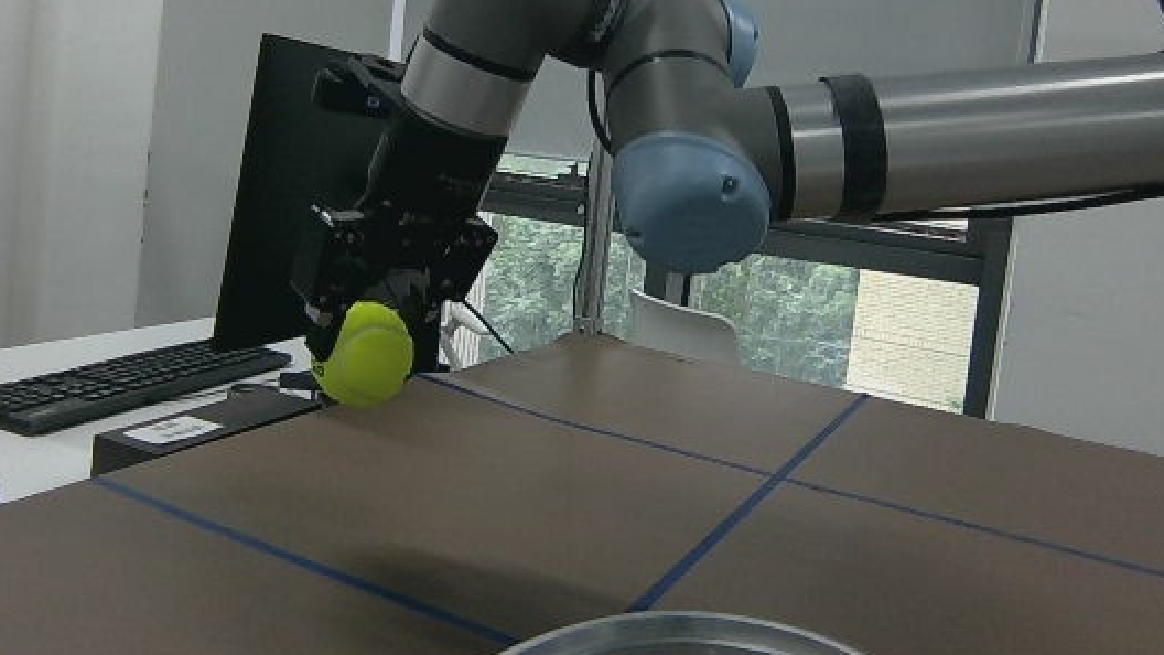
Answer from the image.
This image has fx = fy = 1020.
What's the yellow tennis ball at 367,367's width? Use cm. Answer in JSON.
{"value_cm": 5.0}
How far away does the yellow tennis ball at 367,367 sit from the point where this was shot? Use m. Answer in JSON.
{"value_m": 0.637}
